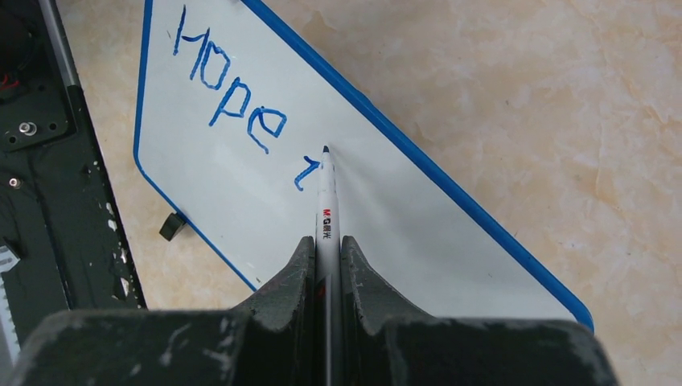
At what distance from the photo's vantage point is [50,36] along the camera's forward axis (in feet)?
1.128

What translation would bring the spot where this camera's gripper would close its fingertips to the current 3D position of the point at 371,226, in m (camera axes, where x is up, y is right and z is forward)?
(0.002, 0.021, 0.053)

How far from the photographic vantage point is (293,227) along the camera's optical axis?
0.239 meters

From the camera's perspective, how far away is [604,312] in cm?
33.1

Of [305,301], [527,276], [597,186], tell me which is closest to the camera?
[305,301]

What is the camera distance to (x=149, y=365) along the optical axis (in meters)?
0.031

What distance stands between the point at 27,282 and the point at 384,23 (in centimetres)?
42.9

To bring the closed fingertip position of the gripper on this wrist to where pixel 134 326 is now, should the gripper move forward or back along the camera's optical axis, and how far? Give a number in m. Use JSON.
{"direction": "back", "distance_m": 0.116}

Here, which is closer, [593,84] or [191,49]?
[191,49]

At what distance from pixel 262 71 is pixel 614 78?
0.358 metres

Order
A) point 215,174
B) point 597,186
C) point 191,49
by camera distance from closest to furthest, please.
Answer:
1. point 191,49
2. point 215,174
3. point 597,186

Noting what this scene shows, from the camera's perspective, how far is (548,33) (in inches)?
13.66

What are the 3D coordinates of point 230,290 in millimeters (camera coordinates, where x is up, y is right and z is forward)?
(-92, -107, 334)

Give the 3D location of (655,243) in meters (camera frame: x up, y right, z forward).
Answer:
(-0.047, 0.307, 0.335)

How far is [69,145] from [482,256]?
1.272ft

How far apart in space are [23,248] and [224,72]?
299 mm

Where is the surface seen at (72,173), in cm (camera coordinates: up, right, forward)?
(2.2, -26.5, 33.9)

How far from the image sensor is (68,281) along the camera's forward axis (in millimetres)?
333

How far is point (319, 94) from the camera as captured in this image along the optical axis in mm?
173

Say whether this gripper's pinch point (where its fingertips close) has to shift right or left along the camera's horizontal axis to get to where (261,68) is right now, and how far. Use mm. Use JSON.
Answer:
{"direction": "left", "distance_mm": 38}

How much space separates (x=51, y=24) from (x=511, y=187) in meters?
0.487

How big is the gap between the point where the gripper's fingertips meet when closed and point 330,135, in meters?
0.062

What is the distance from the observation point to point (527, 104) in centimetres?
34.3

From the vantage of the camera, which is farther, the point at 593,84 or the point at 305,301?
the point at 593,84

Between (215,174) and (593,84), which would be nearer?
(215,174)

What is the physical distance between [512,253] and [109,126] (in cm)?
37.3

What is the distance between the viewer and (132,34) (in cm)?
34.8
